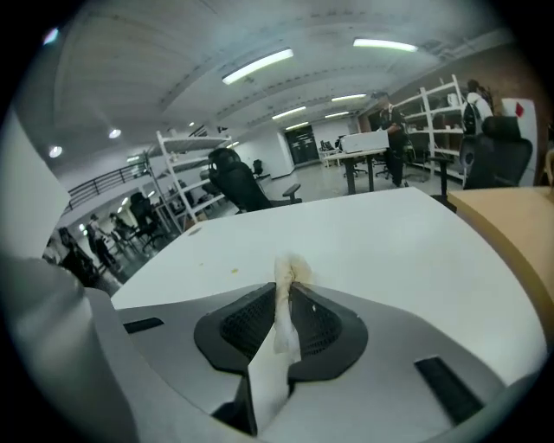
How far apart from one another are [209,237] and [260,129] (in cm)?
592.8

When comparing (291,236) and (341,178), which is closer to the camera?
(291,236)

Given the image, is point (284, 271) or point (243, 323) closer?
point (243, 323)

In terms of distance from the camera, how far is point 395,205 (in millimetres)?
214

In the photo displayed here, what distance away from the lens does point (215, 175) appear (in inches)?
33.70

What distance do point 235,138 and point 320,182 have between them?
4245mm

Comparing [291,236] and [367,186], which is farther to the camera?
[367,186]

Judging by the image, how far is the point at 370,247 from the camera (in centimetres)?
15.4

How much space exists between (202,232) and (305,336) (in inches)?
17.23

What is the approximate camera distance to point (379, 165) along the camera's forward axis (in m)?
3.32

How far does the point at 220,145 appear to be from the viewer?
121.18 inches

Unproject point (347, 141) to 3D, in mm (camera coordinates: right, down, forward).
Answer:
(925, -1123, 1606)

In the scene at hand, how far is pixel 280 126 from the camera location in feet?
15.78

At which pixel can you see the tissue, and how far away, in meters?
[286,285], 0.109 meters

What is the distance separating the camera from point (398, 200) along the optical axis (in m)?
0.23

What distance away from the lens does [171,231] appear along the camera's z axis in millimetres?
2682

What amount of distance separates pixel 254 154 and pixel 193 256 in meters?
5.91

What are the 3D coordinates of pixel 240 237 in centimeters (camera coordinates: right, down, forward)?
(-9.8, 4.1, 28.7)
